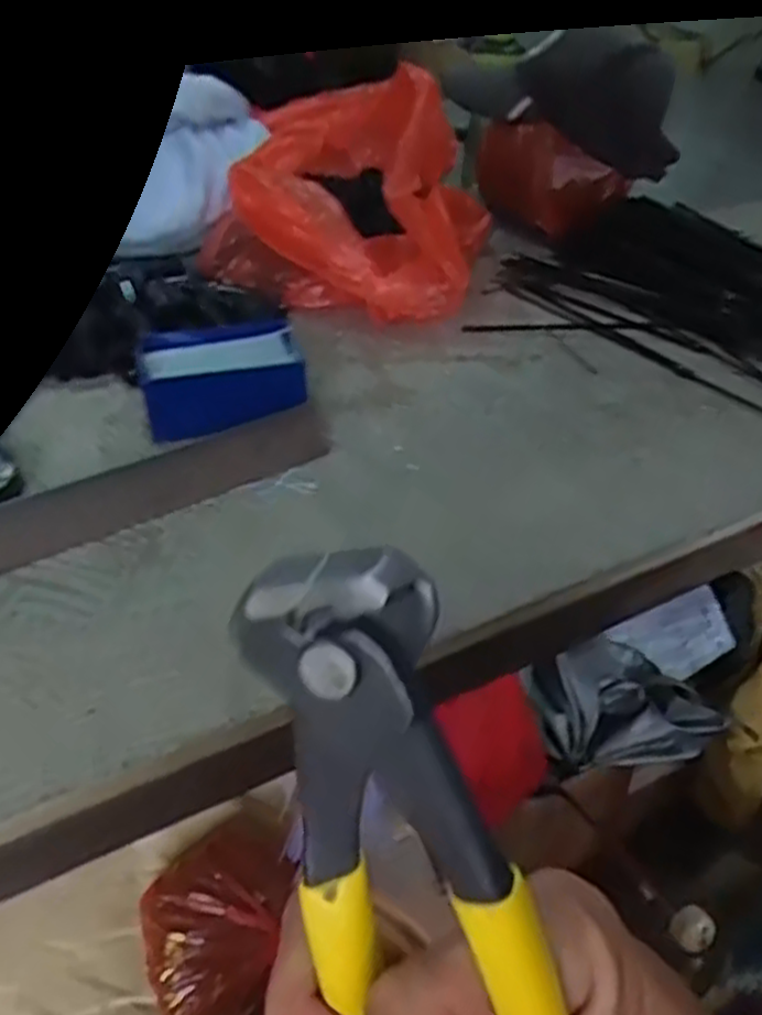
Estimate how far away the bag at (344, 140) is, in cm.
79.4
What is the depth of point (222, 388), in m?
0.559
